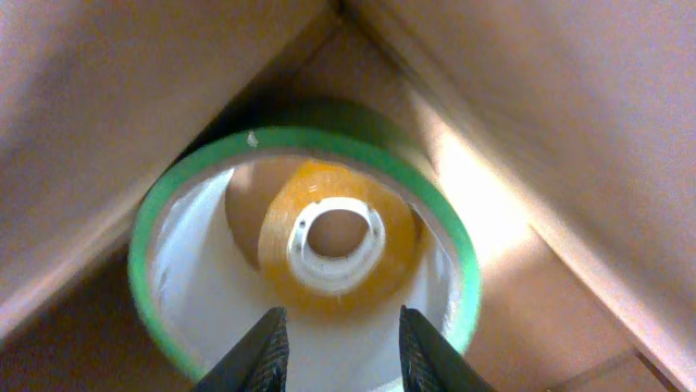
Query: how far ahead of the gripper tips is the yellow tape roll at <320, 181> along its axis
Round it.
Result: Approx. 5 centimetres.
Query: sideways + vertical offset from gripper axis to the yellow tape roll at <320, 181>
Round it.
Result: 1 centimetre to the left, 2 centimetres up.
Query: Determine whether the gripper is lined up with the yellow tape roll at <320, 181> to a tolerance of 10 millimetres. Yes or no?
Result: No.
